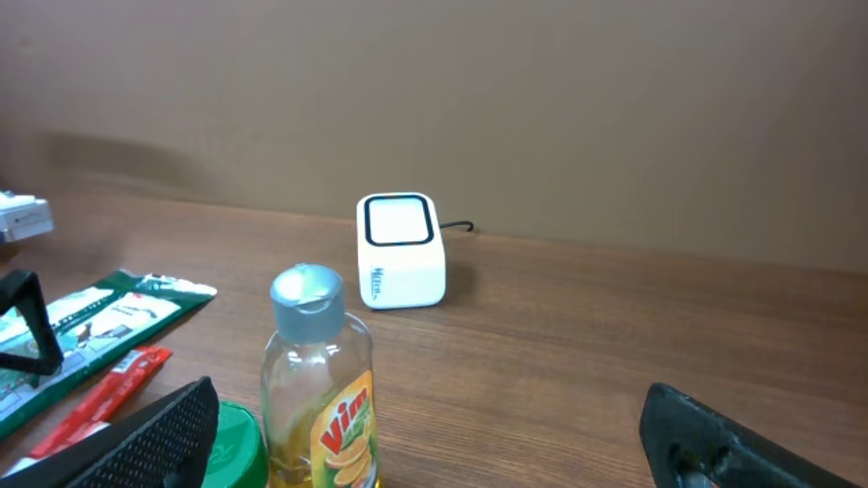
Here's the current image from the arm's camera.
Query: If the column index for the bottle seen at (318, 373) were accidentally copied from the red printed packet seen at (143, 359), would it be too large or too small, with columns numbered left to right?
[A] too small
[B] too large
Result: A
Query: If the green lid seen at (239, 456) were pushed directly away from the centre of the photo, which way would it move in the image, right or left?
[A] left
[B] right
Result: A
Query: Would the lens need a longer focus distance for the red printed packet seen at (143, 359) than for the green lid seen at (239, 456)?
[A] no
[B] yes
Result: B
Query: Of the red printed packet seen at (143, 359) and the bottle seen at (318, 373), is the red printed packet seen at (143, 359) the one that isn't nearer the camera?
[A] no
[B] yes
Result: B
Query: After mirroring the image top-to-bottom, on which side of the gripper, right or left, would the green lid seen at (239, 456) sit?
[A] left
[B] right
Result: A
